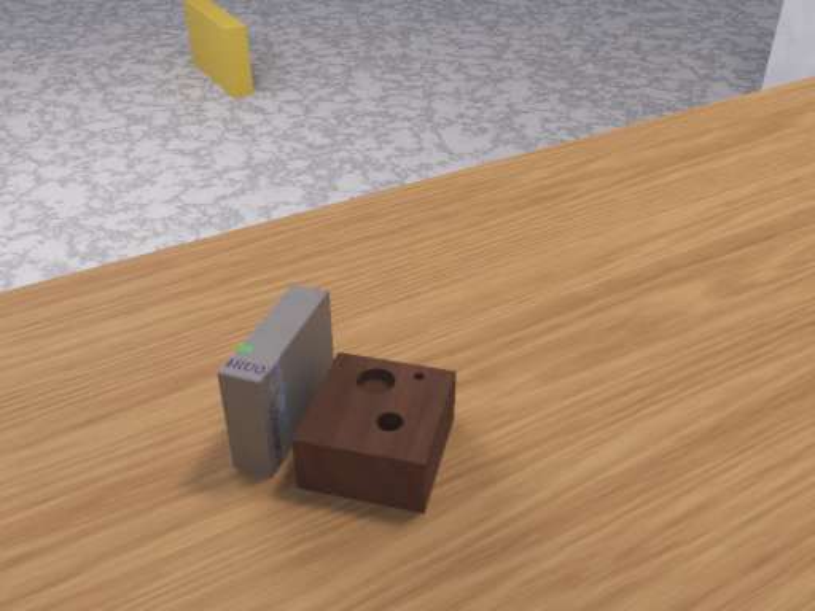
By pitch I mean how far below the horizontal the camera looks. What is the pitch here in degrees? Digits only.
35
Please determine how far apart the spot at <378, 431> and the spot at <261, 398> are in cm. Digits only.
6.4
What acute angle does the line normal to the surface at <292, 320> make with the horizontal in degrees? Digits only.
89
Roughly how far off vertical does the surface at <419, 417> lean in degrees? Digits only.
90
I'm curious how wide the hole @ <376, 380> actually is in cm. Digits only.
2.3
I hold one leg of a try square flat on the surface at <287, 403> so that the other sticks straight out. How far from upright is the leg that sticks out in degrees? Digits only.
90
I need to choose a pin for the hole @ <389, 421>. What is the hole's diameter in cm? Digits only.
1.5
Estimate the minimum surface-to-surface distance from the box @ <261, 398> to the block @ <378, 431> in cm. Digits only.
1.0
